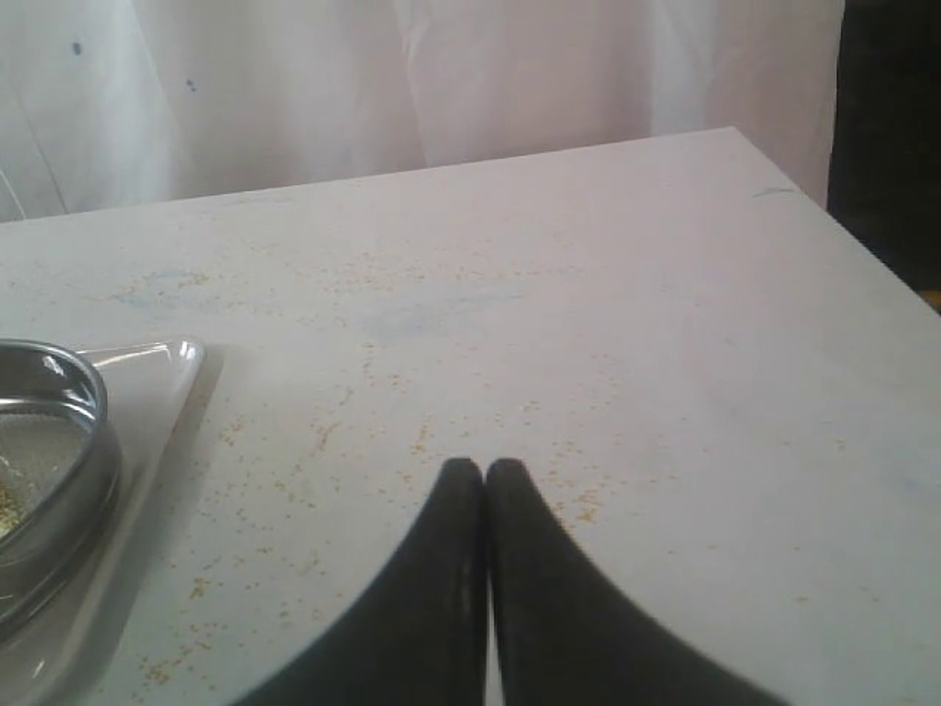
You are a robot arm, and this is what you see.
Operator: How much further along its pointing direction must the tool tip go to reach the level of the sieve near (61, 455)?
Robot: Roughly 24.3 cm ahead of the tips.
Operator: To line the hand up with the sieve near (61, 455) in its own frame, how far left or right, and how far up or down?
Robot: It's 21.6 cm left and 12.8 cm down in the gripper's frame.
